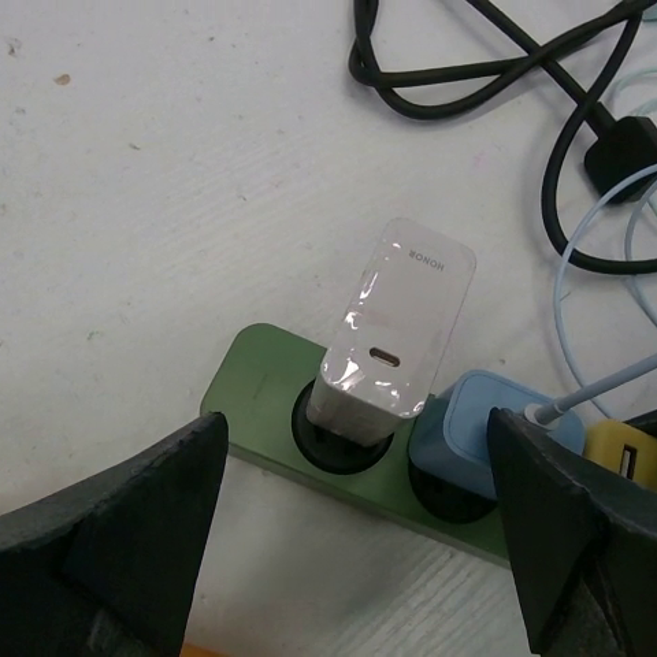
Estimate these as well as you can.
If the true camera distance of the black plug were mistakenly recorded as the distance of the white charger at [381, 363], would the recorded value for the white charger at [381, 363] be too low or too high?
Too high

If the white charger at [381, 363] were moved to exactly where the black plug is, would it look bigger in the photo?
No

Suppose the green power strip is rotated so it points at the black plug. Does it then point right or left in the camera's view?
Right

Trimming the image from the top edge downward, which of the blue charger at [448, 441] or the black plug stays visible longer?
The blue charger

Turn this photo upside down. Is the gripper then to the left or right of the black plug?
Right

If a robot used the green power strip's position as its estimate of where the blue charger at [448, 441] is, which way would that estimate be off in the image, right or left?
Left

